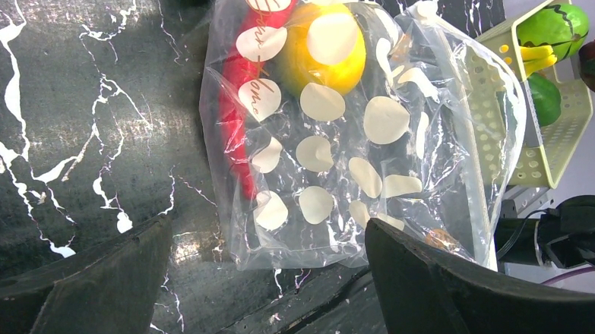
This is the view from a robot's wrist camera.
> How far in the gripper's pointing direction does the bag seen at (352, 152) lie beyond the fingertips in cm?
About 7.2 cm.
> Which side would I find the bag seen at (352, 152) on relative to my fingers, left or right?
Right.
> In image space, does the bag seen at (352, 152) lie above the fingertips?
Yes.
